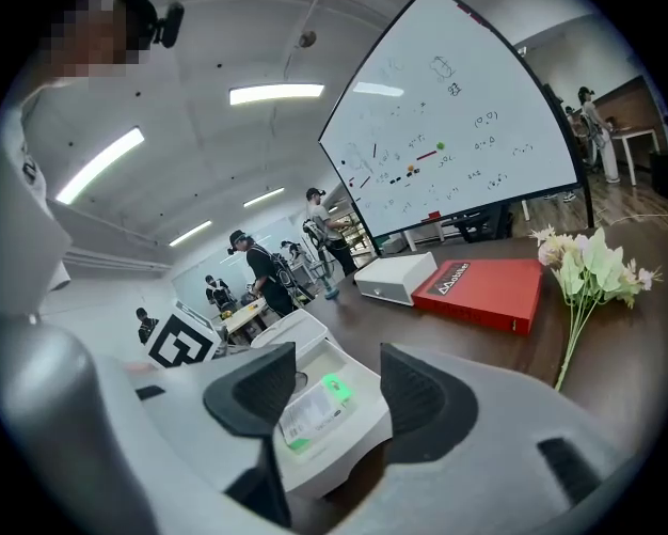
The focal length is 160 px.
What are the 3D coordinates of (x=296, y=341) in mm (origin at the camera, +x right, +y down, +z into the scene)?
(-93, 180, 369)

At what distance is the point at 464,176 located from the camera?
0.491m

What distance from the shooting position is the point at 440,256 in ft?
1.710

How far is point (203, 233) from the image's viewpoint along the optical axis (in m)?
4.006

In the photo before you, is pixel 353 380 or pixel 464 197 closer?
pixel 353 380

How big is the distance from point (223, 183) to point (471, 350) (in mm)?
5111

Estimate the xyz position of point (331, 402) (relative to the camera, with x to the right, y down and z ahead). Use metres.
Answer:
(-0.004, 0.207, 0.206)

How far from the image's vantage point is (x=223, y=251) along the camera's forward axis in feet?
13.652

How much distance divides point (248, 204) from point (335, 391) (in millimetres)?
5245

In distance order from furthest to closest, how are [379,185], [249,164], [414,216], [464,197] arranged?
[249,164] → [379,185] → [414,216] → [464,197]

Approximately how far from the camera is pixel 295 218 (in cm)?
493.7

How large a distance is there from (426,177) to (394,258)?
1.514 feet

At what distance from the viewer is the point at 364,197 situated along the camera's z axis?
1056mm

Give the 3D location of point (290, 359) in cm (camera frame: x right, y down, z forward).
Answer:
(-2.6, 5.5, 8.8)

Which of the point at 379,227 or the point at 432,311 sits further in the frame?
the point at 379,227

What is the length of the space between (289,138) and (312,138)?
24.80 inches

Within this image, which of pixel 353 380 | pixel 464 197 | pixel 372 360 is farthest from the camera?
pixel 464 197

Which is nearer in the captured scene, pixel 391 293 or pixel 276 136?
pixel 391 293

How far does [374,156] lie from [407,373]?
102.2 cm

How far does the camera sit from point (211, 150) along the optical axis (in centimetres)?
238.5

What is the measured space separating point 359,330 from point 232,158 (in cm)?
440.9

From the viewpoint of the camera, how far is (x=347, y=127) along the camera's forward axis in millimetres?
805

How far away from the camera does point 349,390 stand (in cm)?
21.6
